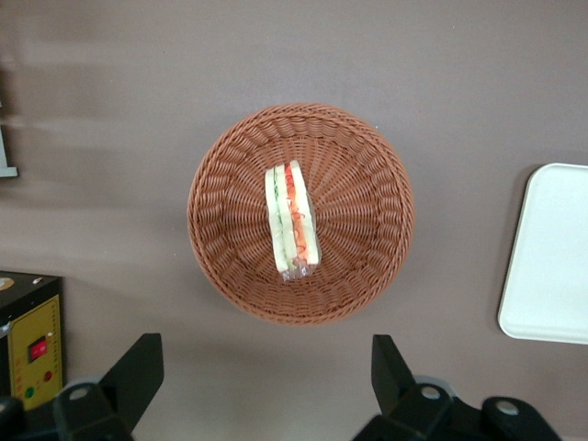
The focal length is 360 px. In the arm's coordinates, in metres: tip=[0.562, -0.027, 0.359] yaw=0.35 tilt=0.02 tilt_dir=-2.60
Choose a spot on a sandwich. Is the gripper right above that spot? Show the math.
Sandwich: at (292, 231)
Going straight down, the gripper lands at: (288, 234)
Error right in the image ≈ 0.005 m
Error up in the image ≈ 0.005 m
Image right, in the arm's axes = (cos(yaw), sin(yaw)) = (cos(0.35), sin(0.35)) = (0.939, 0.343)
Image up, in the arm's axes = (-sin(yaw), cos(yaw)) = (-0.343, 0.939)
Move = error right × image right + error up × image up = 0.005 × (0.939, 0.343) + 0.005 × (-0.343, 0.939) = (0.003, 0.006) m
Goal = tip + move = (0.562, -0.027) + (0.003, 0.006) = (0.565, -0.021) m
Distance to move = √(0.003² + 0.006²) = 0.007 m
Lined up (within 0.02 m)? 0.007 < 0.02, so yes
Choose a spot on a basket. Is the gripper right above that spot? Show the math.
Basket: at (367, 184)
Going straight down, the gripper lands at: (288, 234)
Error right in the image ≈ 0.108 m
Error up in the image ≈ 0.051 m
Image right, in the arm's axes = (cos(yaw), sin(yaw)) = (cos(0.35), sin(0.35)) = (0.939, 0.343)
Image up, in the arm's axes = (-sin(yaw), cos(yaw)) = (-0.343, 0.939)
Move = error right × image right + error up × image up = 0.108 × (0.939, 0.343) + 0.051 × (-0.343, 0.939) = (0.084, 0.085) m
Goal = tip + move = (0.562, -0.027) + (0.084, 0.085) = (0.646, 0.058) m
Distance to move = √(0.084² + 0.085²) = 0.120 m
Lined up (within 0.02 m)? 0.120 ≥ 0.02, so no
